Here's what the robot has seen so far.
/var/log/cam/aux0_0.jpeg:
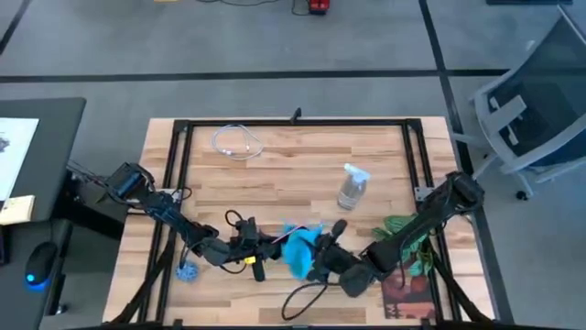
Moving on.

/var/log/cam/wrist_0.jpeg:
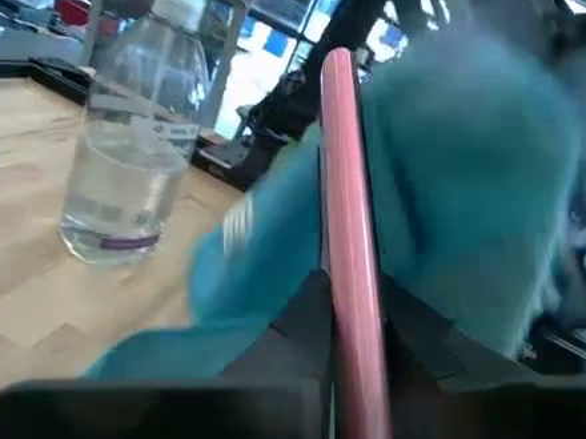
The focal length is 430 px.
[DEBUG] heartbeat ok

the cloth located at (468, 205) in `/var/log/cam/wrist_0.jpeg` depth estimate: 13.0 cm
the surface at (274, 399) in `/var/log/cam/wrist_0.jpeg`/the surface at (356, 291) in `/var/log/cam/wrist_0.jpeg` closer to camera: the surface at (274, 399) in `/var/log/cam/wrist_0.jpeg`
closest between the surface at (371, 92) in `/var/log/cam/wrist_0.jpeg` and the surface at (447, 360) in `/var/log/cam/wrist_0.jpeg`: the surface at (447, 360) in `/var/log/cam/wrist_0.jpeg`
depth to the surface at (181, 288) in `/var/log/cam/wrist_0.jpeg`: 37.8 cm
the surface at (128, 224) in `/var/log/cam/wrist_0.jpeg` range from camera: 35.0 cm
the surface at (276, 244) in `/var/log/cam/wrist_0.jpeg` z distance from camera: 12.7 cm
